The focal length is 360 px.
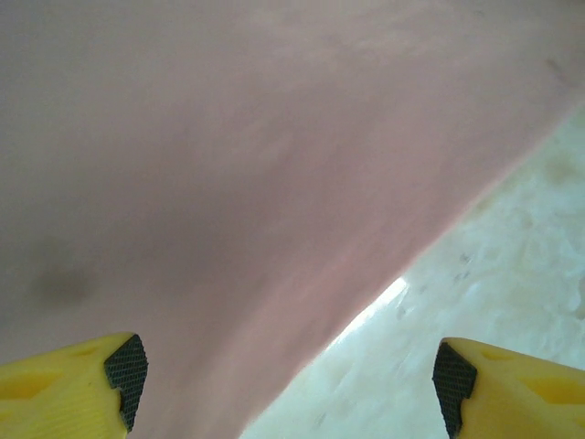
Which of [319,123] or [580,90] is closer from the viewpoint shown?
[319,123]

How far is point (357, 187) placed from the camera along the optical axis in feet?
0.567

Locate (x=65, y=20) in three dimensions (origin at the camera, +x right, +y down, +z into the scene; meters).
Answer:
(-0.090, -0.082, 0.144)

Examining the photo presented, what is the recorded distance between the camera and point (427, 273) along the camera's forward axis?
18.7 cm

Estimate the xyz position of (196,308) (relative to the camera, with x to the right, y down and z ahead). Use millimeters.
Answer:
(-39, 37, 154)

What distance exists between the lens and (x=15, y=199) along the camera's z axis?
0.454 ft

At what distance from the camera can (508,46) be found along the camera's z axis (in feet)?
0.666

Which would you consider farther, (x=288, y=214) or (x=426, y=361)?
(x=426, y=361)

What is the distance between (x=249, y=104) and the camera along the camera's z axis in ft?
0.535

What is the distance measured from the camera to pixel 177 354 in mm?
150

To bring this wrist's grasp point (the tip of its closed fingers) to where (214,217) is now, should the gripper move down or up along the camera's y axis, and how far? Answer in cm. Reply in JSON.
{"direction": "up", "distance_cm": 3.7}

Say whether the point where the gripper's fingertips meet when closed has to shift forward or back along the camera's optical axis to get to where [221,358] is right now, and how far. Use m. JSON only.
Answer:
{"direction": "forward", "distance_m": 0.060}

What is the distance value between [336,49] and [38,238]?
0.156 meters

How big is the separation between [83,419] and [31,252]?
0.317 ft

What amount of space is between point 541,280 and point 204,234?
0.194 m

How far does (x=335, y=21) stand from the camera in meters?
0.175

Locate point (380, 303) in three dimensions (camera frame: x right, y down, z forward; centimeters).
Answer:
(4.7, 4.0, 17.9)

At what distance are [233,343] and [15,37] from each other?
0.151 m

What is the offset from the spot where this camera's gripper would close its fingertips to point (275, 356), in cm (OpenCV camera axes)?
(-0.6, 2.6, 6.7)

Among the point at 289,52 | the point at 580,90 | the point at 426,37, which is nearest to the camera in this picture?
the point at 289,52

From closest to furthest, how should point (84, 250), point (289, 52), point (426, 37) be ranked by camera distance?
point (84, 250), point (289, 52), point (426, 37)

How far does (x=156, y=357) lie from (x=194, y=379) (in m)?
0.018

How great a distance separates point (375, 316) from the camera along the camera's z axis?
0.179 metres

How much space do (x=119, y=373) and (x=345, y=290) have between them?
110mm

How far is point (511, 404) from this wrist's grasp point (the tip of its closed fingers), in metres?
0.050

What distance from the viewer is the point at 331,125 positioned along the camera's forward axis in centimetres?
17.3

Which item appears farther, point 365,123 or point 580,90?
point 580,90
